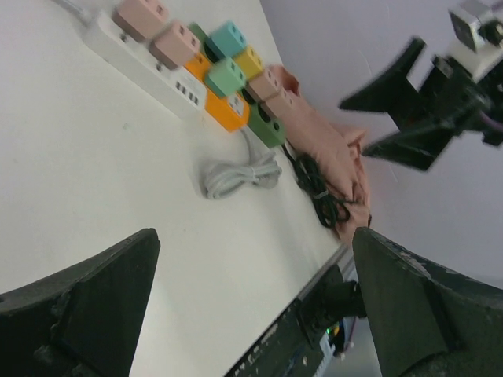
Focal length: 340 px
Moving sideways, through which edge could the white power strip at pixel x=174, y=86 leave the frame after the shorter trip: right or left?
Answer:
left
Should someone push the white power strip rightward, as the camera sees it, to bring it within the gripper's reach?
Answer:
yes
